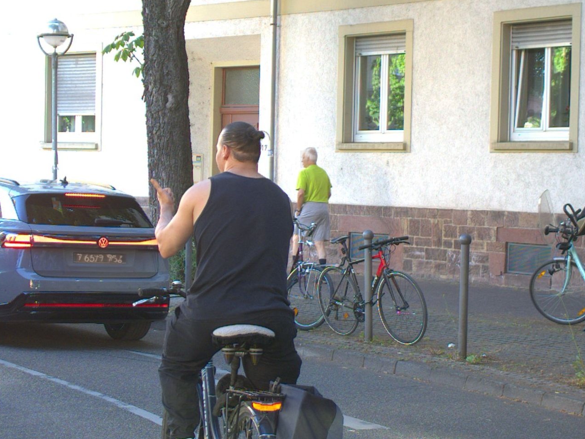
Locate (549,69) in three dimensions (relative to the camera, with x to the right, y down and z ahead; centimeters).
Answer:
(336, -195, 2062)

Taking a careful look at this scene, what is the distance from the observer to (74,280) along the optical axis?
13.7 m

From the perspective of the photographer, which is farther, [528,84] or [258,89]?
[258,89]

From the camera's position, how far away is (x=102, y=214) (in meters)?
14.0

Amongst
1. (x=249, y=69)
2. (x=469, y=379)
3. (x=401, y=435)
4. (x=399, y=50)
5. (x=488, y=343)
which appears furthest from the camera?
(x=249, y=69)

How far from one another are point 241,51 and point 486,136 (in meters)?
5.53

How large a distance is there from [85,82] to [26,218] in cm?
1330

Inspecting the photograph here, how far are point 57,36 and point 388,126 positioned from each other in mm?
5164

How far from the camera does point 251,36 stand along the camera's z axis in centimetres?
2427

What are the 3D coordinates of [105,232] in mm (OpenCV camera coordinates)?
(-1668, 120, 13936)

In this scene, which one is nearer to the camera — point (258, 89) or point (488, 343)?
point (488, 343)

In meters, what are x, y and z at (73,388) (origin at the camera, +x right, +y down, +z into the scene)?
(-1.59, 1.22, 11.36)

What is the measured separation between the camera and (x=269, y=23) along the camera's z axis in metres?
24.0

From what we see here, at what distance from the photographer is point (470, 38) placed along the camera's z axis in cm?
2089

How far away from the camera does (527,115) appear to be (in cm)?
2040

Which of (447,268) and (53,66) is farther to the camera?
(53,66)

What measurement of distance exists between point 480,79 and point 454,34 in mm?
821

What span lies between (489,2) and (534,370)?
354 inches

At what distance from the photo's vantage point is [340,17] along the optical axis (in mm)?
22884

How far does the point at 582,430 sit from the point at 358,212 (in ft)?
41.0

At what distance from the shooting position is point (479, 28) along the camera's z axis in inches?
818

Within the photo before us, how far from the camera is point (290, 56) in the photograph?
77.4ft

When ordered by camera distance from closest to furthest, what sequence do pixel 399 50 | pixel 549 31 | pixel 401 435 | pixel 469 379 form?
pixel 401 435
pixel 469 379
pixel 549 31
pixel 399 50
